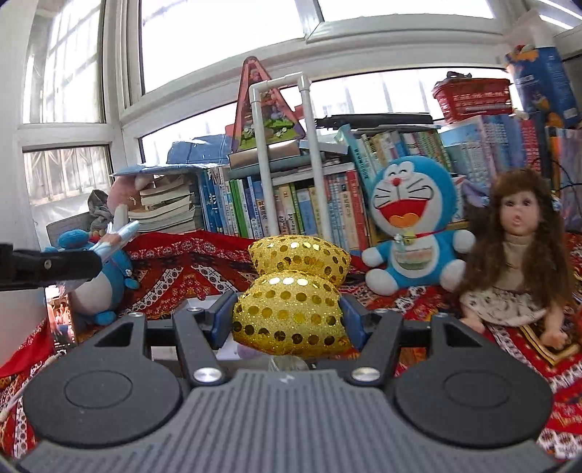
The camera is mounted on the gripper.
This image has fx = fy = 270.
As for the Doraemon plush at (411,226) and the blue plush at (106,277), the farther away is the blue plush.
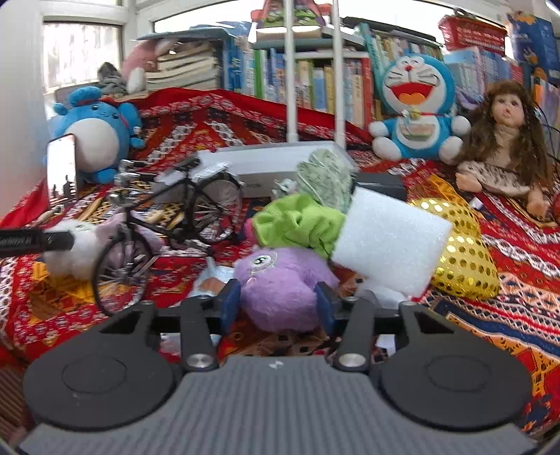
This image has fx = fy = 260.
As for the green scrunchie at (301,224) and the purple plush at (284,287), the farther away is the green scrunchie.
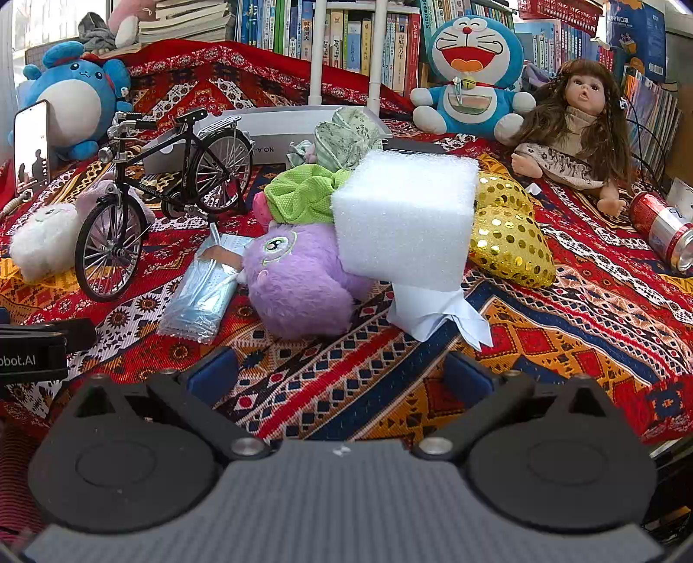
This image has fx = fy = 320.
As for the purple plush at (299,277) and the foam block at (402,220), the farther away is the purple plush.
